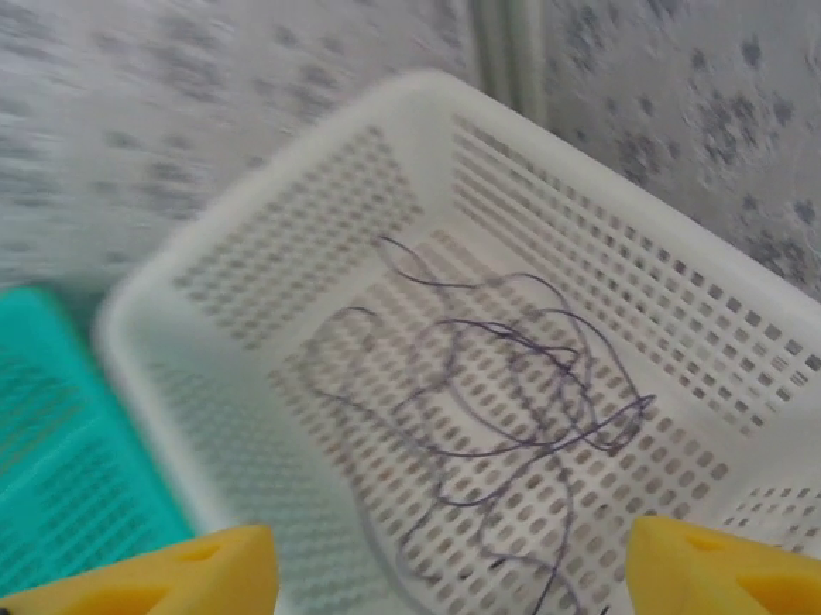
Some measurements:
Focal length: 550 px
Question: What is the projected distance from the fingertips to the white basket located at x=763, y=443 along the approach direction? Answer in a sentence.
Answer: Looking down the gripper's axis, the fingertips are behind the white basket located at x=763, y=443 by 16.2 cm.

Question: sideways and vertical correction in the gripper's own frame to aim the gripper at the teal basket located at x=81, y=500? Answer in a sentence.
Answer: In the gripper's frame, pointing the fingers straight at the teal basket located at x=81, y=500 calls for a shift of 25.5 cm to the left and 19.3 cm down.

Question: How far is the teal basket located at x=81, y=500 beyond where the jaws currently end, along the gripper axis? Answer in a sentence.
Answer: The axial distance from the jaws to the teal basket located at x=81, y=500 is 22.9 cm.

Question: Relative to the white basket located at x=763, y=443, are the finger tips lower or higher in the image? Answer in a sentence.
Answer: The finger tips are lower in the image.

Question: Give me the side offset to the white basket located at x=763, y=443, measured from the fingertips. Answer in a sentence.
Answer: The sideways correction needed to align the end effector with the white basket located at x=763, y=443 is 16.4 cm to the right.

